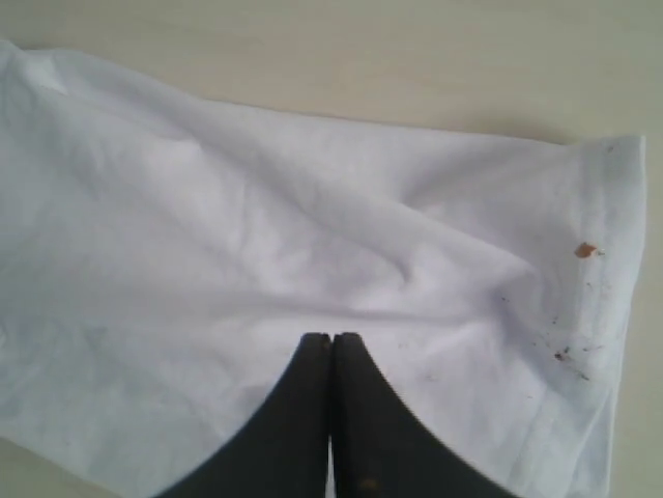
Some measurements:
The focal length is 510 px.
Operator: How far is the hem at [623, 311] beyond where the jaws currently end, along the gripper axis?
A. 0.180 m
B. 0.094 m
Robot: B
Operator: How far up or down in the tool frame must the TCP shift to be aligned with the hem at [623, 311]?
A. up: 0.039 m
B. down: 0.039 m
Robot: B
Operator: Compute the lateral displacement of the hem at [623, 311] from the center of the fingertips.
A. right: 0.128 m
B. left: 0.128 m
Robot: A
